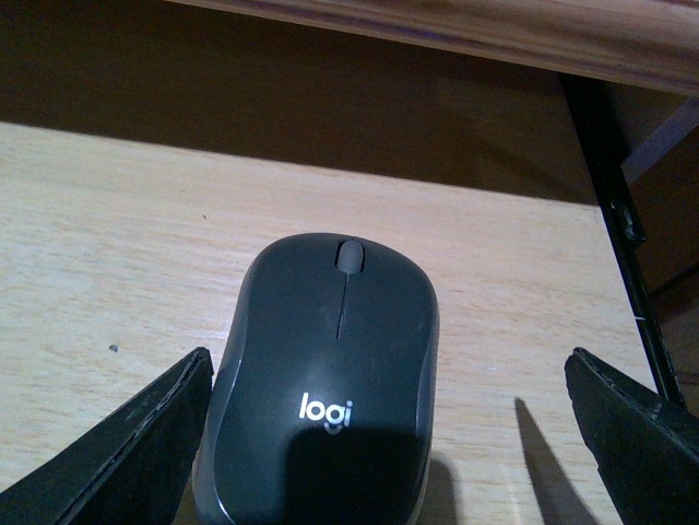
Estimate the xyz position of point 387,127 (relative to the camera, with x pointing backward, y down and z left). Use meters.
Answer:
(-0.185, -0.060, -0.016)

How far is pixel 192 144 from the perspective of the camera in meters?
0.165

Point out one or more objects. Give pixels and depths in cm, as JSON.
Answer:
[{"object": "mouse", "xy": [328, 394], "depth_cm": 9.2}, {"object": "pale pull-out shelf", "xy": [98, 240], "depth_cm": 14.0}]

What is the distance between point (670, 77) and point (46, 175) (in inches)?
7.86

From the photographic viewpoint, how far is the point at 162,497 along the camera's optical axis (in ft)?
0.261

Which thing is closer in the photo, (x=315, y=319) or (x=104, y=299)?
(x=315, y=319)

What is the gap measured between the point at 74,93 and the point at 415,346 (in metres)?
0.166

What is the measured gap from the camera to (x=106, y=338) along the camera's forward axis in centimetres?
12.3

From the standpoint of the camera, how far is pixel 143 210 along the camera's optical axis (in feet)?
0.484

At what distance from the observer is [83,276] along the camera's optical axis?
13.3 cm

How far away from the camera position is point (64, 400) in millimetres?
113

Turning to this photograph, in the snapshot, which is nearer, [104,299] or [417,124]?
[104,299]

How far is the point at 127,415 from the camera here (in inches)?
2.98

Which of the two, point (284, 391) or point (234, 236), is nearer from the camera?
point (284, 391)

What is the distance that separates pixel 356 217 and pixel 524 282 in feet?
0.211

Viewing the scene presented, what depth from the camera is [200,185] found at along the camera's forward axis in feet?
0.513

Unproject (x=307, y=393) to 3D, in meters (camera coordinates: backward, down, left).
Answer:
(-0.091, 0.026, 0.009)

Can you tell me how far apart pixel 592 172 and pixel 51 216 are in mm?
209
